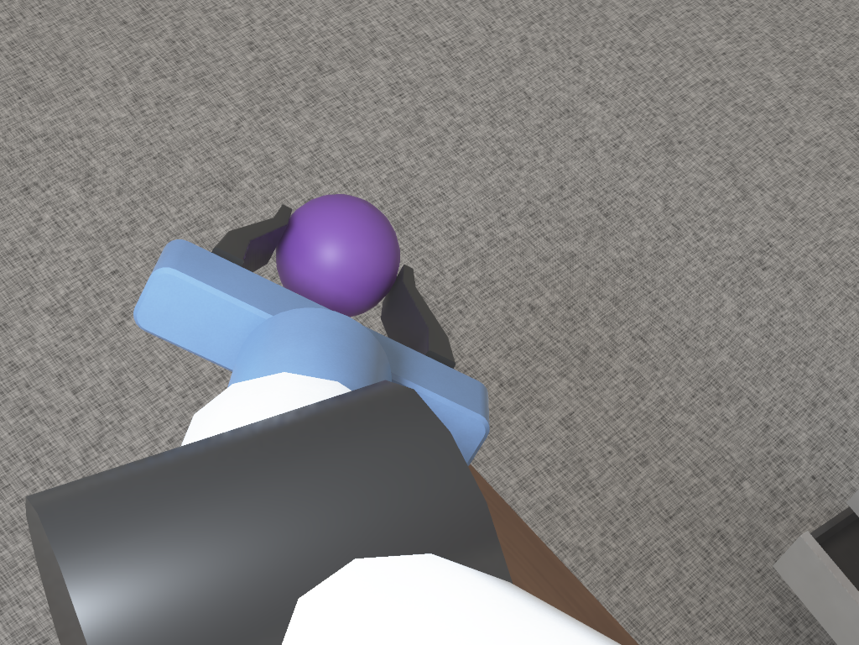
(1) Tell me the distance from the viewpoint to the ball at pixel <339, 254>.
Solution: It's roughly 61.8 centimeters from the lens.
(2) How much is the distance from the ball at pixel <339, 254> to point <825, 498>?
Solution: That's roughly 134.2 centimeters.
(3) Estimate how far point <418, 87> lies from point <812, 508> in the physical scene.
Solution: 82.3 centimeters
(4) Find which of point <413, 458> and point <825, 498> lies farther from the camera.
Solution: It's point <825, 498>.
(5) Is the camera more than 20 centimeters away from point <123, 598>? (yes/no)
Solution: Yes
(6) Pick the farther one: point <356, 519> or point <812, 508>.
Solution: Point <812, 508> is deeper.
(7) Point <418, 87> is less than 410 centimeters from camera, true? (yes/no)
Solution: Yes
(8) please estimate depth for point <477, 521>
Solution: 38.2 centimeters, roughly.
